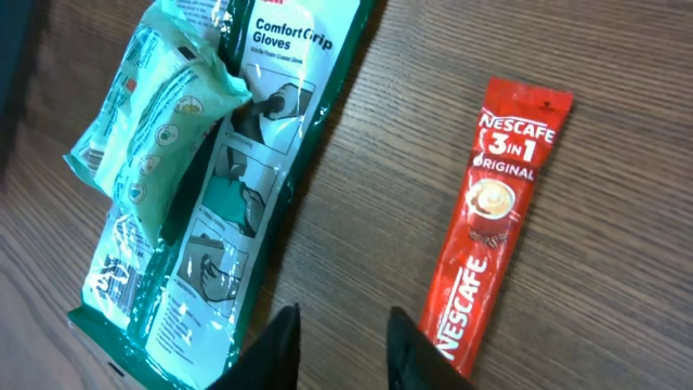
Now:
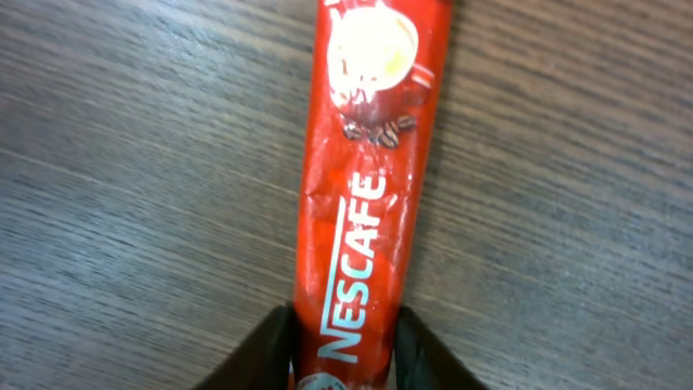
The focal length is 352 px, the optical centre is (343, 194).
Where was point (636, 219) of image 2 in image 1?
out of view
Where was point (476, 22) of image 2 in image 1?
[575, 193]
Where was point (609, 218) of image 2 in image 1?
[671, 324]
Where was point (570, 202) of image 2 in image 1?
[639, 307]
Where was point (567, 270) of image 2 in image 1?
[639, 354]
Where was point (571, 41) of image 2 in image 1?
[637, 210]
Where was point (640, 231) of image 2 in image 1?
out of view
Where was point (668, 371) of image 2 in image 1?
out of view
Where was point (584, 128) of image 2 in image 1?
[648, 262]
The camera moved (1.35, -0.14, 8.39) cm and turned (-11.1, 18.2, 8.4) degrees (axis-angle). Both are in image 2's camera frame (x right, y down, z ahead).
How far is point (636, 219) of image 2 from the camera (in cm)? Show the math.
Same point in image 1: out of view, so can't triangulate
Depth by eye: about 8.8 cm
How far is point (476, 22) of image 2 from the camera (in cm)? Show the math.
Same point in image 1: (575, 193)
Lens distortion: small
Without the rotation = (575, 193) rotated by (11.1, -18.2, -8.4) degrees = (435, 106)
Parallax in y = 106 - 22 = 84 px
Pixels from centre = 106 - 194 = -88 px
Depth = (focal length * move down - pixels from centre * move ahead) / parallax = (352 * (-0.14) - (-88) * 8.39) / 84 = (-49.28 - (-738.32)) / 84 = 689.04 / 84 = 8.2 cm
